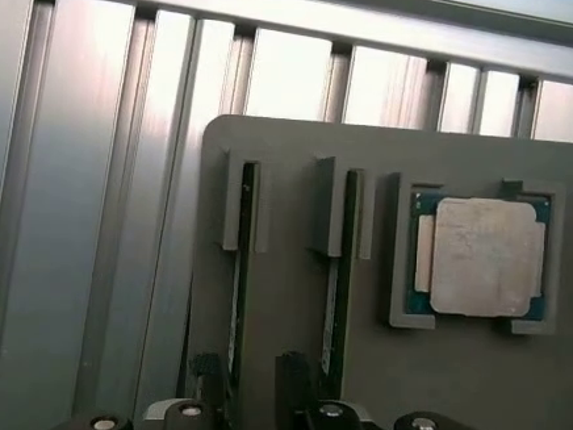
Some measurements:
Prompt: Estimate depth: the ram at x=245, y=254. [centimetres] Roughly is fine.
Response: 18 cm or so.

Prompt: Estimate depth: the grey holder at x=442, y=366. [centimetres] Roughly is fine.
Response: 20 cm or so.

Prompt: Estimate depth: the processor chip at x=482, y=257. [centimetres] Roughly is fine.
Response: 19 cm or so.

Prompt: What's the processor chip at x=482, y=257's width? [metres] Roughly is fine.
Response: Approximately 0.05 m.

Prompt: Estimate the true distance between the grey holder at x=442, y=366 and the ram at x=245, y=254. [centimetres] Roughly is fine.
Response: The distance is about 9 cm.

